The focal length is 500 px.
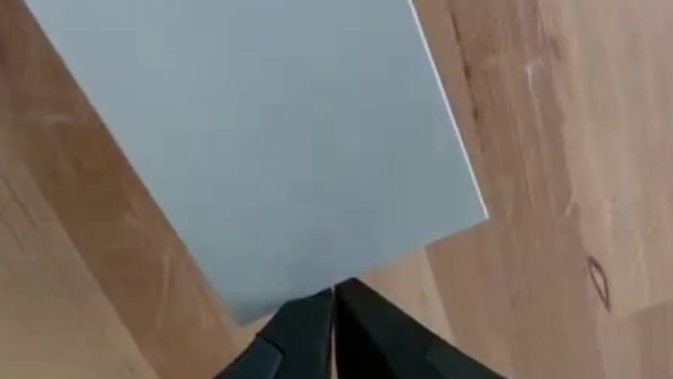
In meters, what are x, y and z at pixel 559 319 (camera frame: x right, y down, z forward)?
(0.070, 0.041, 0.162)

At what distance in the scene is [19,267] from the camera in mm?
125

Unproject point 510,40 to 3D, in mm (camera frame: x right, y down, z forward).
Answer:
(43, -37, 131)

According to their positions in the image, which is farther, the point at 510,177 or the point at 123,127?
the point at 510,177

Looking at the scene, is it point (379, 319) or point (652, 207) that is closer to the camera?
point (379, 319)

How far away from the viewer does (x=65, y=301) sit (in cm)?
13.1

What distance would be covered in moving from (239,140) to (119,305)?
79 mm

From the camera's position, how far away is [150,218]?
0.13 m

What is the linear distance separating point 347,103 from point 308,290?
3.5 centimetres

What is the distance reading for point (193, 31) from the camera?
0.08m

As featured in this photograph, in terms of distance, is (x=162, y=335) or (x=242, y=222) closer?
(x=242, y=222)

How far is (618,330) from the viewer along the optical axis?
0.17 m

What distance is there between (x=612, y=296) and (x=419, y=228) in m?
0.10

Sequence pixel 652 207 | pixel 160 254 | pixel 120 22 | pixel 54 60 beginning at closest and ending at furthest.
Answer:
pixel 120 22, pixel 54 60, pixel 160 254, pixel 652 207

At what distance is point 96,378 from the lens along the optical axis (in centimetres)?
14.0

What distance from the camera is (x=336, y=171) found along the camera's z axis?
88 mm

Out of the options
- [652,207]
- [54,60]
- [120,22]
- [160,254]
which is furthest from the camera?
[652,207]

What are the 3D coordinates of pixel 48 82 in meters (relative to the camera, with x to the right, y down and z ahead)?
(-0.069, -0.026, 0.113)

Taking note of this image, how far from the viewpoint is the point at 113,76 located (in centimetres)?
7.7

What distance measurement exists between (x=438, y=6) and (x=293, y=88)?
60 mm

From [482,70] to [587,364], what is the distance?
4.20 inches

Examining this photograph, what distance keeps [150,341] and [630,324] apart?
0.15m

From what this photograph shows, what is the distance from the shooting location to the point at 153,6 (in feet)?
0.24
